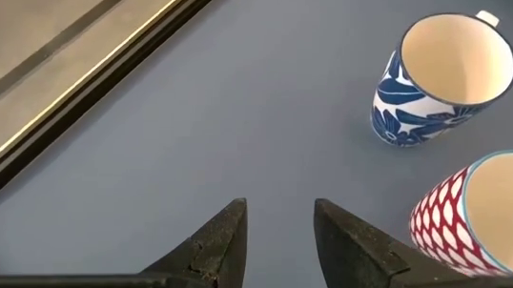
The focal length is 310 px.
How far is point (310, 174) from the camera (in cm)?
31.3
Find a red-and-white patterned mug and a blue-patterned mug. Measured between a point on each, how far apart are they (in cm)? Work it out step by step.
Red-and-white patterned mug: at (482, 220), depth ≈ 26.6 cm
Blue-patterned mug: at (448, 74), depth ≈ 26.3 cm
Gap in the image plane ≈ 13.0 cm
Depth gap = 26.6 - 26.3 = 0.3 cm
Straight-line distance = √(gap in the image plane² + depth gap²) = √(13.0² + 0.3²) = 13.0 cm
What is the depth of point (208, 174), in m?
0.32
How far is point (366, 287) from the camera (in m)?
0.07
